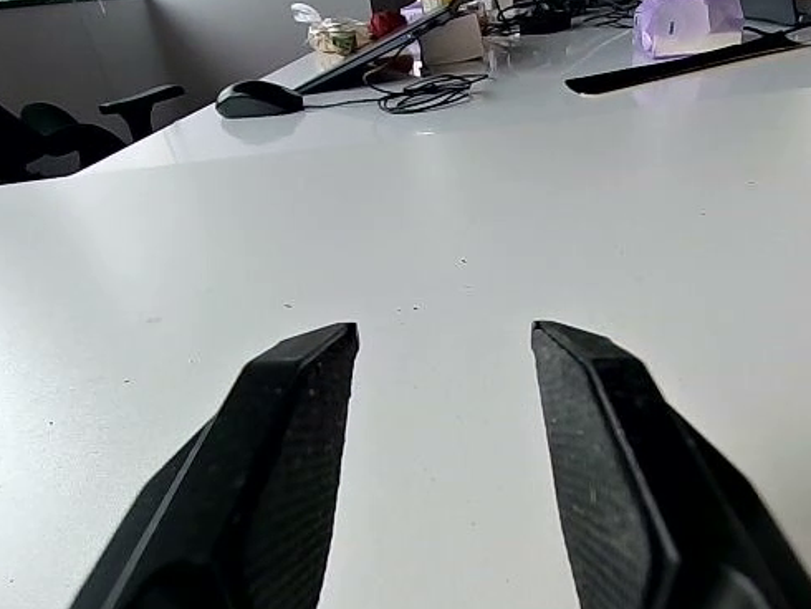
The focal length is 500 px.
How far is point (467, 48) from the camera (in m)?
0.730
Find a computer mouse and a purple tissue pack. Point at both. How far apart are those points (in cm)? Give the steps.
Computer mouse: at (262, 98), depth ≈ 57.8 cm
Purple tissue pack: at (686, 12), depth ≈ 53.3 cm
Offset across the image ≈ 46.9 cm
Depth offset = 57.8 - 53.3 = 4.5 cm
Straight-line distance = √(offset across the image² + depth offset²) = √(46.9² + 4.5²) = 47.1 cm
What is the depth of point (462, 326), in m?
0.192
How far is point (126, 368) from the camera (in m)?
0.197
